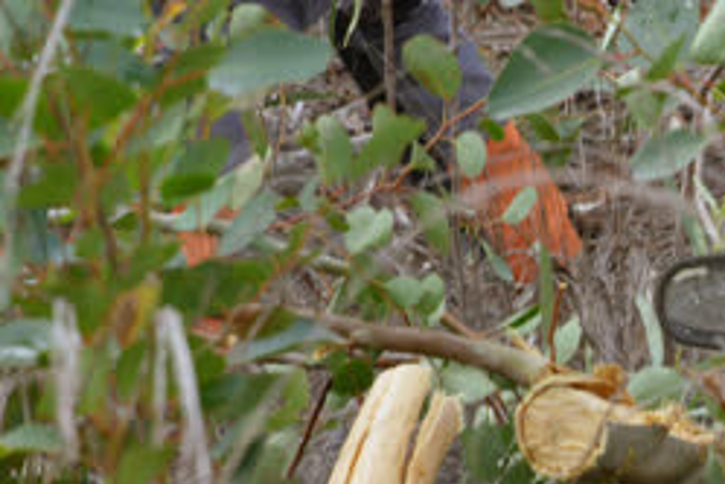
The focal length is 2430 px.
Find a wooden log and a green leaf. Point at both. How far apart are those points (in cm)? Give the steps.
Wooden log: at (609, 435), depth ≈ 207.0 cm
Green leaf: at (269, 62), depth ≈ 157.0 cm
Offset in the image plane ≈ 32.4 cm
Depth offset = 207.0 - 157.0 = 50.0 cm
Straight-line distance = √(offset in the image plane² + depth offset²) = √(32.4² + 50.0²) = 59.6 cm
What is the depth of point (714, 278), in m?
2.247
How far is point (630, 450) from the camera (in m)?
2.093
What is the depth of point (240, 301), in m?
1.643
